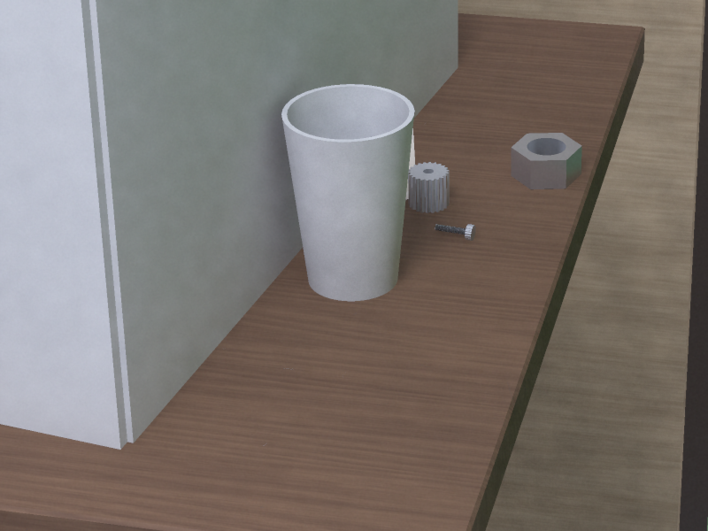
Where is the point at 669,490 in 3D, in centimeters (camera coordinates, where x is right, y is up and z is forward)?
(30.1, -21.5, 227.5)

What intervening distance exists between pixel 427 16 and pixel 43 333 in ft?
1.48

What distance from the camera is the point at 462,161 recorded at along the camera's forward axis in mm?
1530

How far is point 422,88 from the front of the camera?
1592 mm

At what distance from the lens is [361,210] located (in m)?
1.34

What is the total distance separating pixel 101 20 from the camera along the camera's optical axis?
3.741ft

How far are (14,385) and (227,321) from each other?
144mm

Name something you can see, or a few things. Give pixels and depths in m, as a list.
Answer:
- gear (428, 187): 1.462 m
- bolt (466, 231): 1.433 m

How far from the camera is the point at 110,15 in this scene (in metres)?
1.15

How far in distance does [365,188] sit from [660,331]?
2.975 feet

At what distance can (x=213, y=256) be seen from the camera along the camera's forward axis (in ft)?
4.31

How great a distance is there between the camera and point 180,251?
1.27 metres

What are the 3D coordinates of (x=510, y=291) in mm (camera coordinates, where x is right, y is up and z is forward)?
(90, -15, 1383)

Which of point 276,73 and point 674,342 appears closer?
point 276,73

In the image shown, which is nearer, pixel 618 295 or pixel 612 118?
pixel 612 118

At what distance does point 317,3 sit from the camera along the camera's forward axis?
139.3cm

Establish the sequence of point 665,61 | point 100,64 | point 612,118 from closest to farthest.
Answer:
point 100,64 → point 612,118 → point 665,61

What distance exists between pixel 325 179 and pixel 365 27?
173mm
